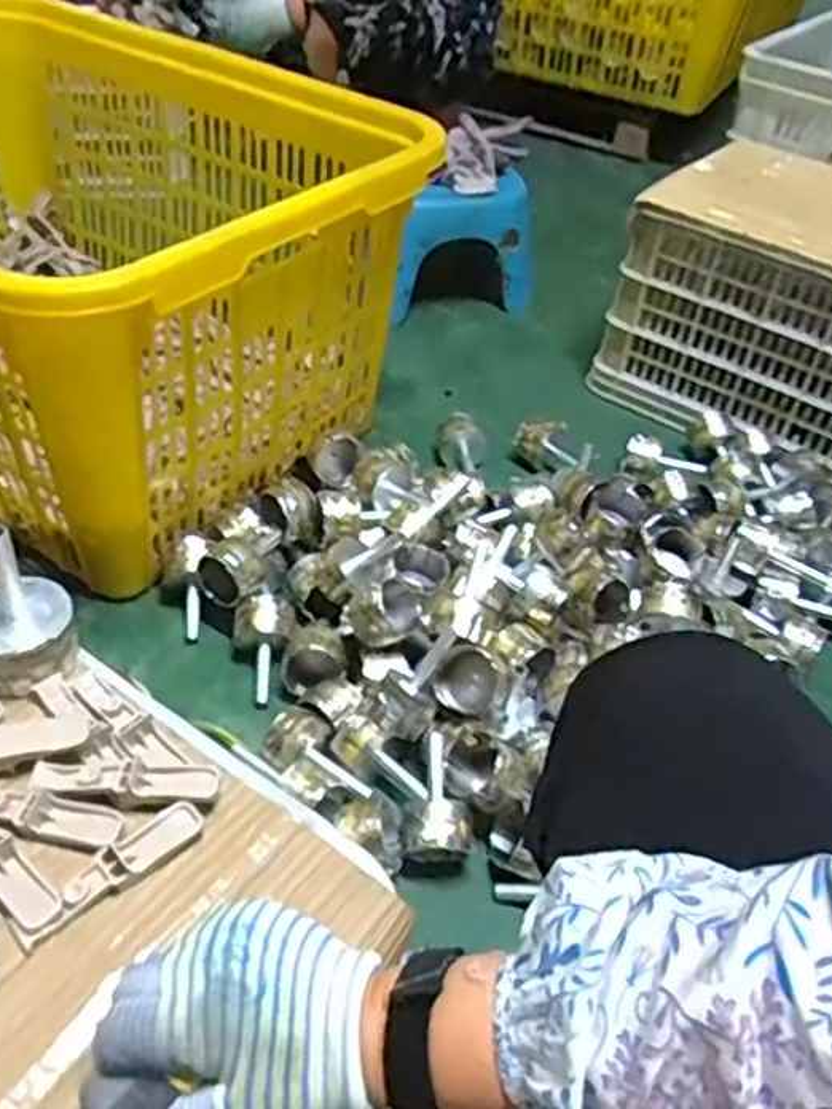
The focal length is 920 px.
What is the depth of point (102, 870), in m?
0.456
